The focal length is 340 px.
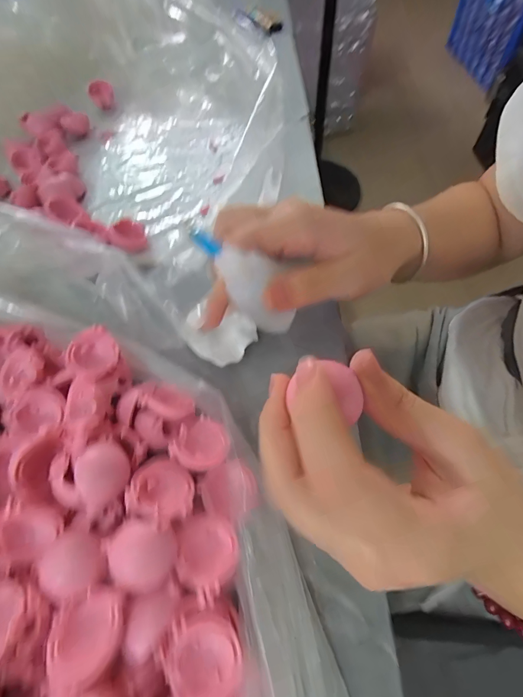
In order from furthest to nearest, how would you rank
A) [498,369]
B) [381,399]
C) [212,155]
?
1. [212,155]
2. [498,369]
3. [381,399]

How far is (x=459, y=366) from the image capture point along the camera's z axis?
34.3 centimetres

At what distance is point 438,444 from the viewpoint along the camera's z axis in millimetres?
133

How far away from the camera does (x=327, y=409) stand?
10.6 centimetres

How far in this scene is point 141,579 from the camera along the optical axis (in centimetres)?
14.6

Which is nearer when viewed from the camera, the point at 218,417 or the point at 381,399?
the point at 381,399

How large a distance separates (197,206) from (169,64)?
0.770ft

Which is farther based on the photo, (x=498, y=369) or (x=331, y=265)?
(x=498, y=369)

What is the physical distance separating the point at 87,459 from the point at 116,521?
1.34 inches

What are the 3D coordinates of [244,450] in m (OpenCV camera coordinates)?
(-0.009, 0.056, 0.189)

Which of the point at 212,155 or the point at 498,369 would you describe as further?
the point at 212,155

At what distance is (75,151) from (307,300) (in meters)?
0.330

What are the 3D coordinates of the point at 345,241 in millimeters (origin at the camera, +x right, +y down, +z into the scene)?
(47, -60, 190)

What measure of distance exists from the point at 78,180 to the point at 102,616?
34.1 centimetres

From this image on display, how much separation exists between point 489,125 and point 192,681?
195.8 centimetres

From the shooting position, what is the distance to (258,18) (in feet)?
1.630

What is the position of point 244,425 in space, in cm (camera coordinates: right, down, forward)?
(-1.0, 4.5, 19.9)

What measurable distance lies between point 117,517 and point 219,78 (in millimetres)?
454

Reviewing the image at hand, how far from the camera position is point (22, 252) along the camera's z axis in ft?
0.717

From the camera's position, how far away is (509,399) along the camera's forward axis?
0.291 m

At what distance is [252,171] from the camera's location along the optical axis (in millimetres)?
328

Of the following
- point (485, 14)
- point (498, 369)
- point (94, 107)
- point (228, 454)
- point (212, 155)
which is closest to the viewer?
point (228, 454)

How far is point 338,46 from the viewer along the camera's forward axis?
1.406m
